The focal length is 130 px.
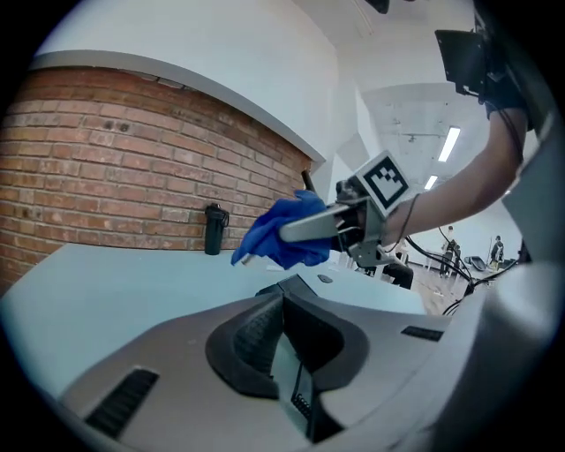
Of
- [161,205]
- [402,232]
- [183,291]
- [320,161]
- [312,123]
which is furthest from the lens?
[320,161]

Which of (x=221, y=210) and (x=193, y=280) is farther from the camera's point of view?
(x=221, y=210)

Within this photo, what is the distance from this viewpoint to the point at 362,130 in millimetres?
792

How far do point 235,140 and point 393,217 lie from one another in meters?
0.678

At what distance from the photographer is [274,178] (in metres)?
0.765

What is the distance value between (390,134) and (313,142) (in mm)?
3288

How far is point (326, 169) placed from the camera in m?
0.884

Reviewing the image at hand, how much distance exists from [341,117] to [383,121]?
2545 millimetres

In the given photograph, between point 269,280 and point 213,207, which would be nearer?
point 269,280

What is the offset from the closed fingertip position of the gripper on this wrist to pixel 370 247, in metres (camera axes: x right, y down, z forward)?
(0.111, -0.023, 0.051)

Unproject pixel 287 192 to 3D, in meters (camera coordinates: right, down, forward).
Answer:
(0.032, -0.217, 0.852)

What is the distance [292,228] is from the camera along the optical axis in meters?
0.167

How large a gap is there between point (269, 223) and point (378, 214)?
138 mm

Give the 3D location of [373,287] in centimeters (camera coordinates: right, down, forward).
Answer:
(39.0, 26.6, 47.4)

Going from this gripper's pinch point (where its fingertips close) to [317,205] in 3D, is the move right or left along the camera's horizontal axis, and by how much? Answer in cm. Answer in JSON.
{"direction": "right", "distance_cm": 4.2}

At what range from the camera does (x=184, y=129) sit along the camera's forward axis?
0.397 metres

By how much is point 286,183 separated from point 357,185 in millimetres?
721

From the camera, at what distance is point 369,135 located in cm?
94.9

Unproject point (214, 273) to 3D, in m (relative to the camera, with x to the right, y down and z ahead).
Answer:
(-0.220, 0.155, 0.389)

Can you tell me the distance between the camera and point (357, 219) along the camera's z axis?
0.154 meters

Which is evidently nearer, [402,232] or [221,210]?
[402,232]

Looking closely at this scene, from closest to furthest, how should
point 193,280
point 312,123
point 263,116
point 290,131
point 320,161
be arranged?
point 193,280
point 263,116
point 290,131
point 312,123
point 320,161

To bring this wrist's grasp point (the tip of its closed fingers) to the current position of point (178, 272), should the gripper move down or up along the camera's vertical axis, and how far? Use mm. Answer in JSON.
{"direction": "down", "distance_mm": 88}

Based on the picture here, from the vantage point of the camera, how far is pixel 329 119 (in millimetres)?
834

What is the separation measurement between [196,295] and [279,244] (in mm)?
260

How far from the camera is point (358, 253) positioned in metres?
0.169

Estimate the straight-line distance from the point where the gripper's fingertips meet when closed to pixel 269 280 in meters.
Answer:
0.350
